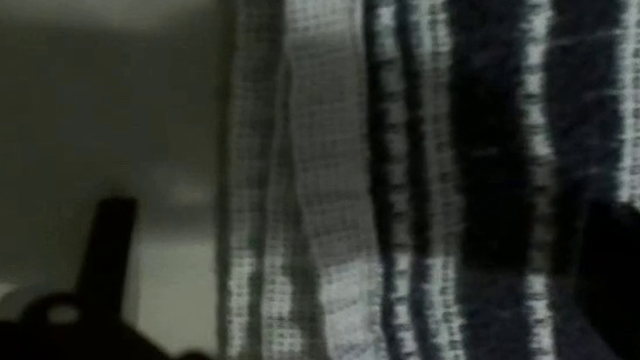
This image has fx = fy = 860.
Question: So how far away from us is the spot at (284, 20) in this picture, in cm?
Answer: 14.0 centimetres

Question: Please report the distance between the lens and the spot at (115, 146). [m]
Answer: 0.153 metres

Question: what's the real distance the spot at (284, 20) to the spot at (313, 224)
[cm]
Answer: 3.7 centimetres

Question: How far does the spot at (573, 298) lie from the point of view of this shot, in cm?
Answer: 17.8 centimetres

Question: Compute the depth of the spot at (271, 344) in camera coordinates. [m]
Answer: 0.164 metres

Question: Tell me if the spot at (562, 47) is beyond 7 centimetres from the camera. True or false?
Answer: true

